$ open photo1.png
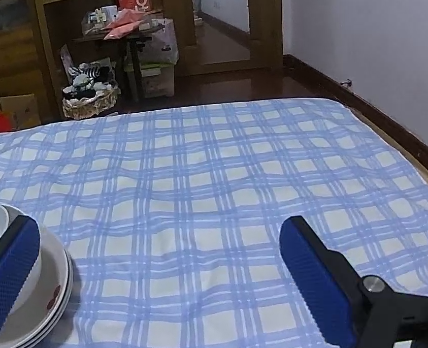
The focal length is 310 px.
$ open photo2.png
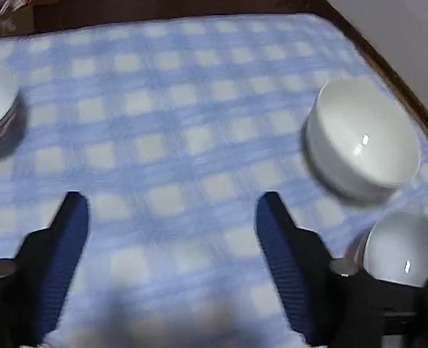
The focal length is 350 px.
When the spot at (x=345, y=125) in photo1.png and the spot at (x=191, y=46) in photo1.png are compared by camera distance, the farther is the spot at (x=191, y=46) in photo1.png.
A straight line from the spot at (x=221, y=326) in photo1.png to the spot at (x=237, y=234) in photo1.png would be 11.2 centimetres long.
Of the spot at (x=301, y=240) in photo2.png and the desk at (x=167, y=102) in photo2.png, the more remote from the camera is the desk at (x=167, y=102) in photo2.png.
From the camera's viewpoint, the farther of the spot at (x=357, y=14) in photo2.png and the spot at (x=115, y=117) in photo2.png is the spot at (x=357, y=14) in photo2.png.
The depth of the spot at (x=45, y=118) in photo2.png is 32.0 centimetres.
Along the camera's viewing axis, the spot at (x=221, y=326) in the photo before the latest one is 25.3 centimetres out.
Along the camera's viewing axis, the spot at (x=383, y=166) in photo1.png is 43.9 centimetres out.
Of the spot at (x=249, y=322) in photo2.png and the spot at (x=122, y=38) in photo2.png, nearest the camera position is the spot at (x=249, y=322) in photo2.png.
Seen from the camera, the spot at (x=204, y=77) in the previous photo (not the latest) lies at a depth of 213.9 centimetres.
